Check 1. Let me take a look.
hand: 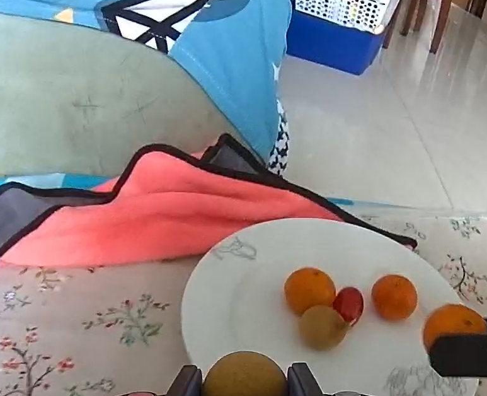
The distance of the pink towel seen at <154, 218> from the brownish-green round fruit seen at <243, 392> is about 22.5 centimeters.
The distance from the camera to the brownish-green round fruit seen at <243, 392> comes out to 13.4 centimeters.
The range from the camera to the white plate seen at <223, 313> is 29.4 centimeters.
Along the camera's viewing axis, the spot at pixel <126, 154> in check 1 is 43.4 centimeters out.
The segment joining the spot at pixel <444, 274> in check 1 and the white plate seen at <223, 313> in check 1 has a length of 20.0 centimeters.
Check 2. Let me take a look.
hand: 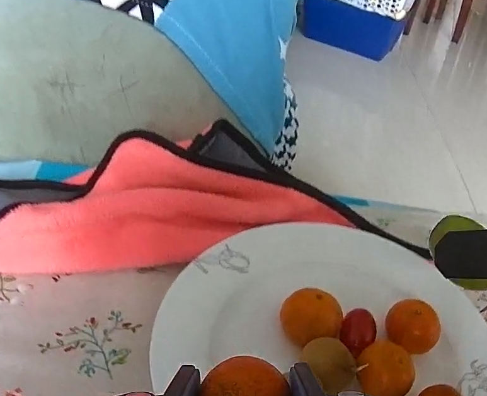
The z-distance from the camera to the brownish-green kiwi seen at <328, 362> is 21.6 centimeters.
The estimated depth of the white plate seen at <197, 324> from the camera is 24.5 centimeters.
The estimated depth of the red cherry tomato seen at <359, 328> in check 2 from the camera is 24.1 centimeters.
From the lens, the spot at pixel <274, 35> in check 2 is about 32.6 centimeters away.
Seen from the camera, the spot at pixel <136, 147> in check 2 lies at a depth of 31.2 centimeters.
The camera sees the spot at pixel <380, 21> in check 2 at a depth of 155.5 centimeters.
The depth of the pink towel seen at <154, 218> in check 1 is 34.5 centimeters.
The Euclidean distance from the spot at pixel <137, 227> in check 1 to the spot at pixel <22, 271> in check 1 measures 9.4 centimeters.
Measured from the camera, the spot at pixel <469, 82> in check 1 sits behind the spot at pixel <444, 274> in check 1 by 162.5 centimeters.
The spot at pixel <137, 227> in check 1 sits 33.9 centimeters from the camera.
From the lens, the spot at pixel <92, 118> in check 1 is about 41.5 centimeters away.
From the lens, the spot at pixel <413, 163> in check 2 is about 109.5 centimeters away.
